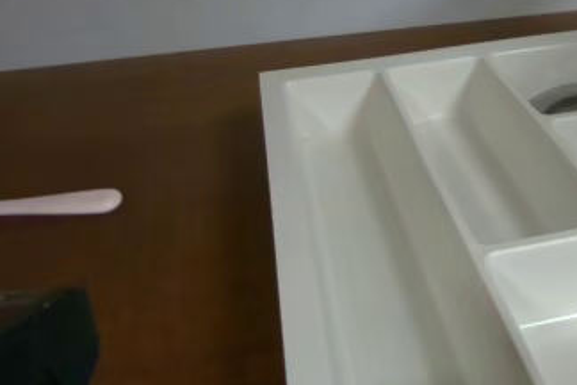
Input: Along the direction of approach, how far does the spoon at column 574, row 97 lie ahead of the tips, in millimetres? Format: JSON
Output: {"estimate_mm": 350}
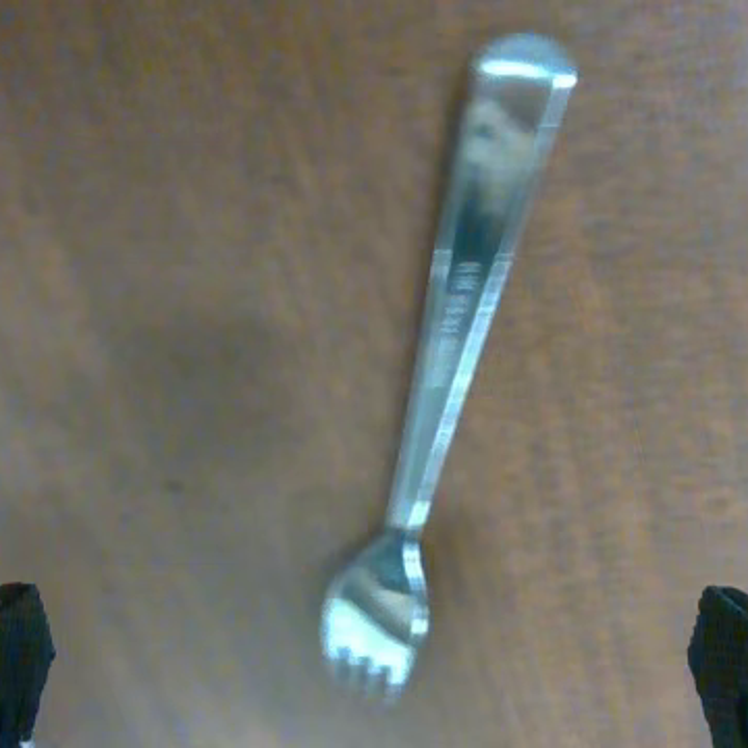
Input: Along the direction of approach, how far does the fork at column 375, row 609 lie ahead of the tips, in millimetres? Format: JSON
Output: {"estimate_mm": 68}
